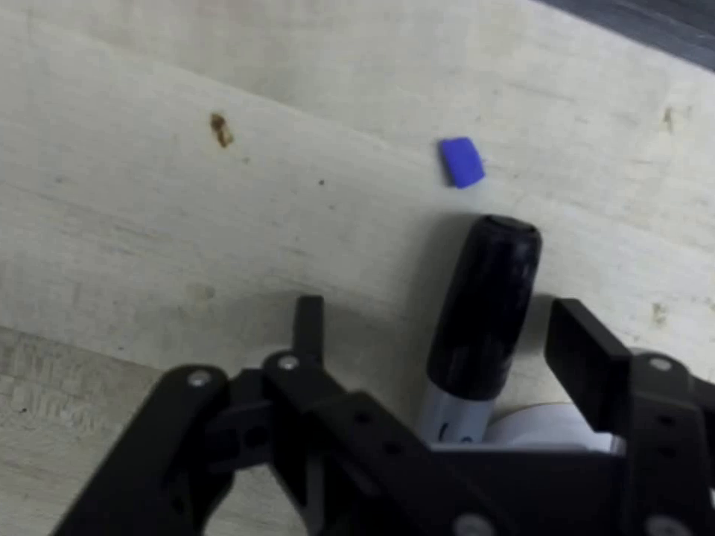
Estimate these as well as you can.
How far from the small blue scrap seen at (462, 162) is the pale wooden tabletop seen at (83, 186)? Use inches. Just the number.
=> 4.1
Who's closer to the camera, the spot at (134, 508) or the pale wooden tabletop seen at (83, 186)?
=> spot at (134, 508)
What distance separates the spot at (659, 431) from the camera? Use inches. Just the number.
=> 3.7
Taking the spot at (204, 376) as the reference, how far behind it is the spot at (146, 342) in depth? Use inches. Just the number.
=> 2.3
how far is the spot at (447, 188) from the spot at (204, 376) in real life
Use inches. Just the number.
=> 3.3
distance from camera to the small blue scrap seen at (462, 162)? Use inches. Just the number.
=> 5.9
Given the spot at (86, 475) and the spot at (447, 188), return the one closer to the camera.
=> spot at (447, 188)
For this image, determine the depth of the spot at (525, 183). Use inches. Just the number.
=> 6.1
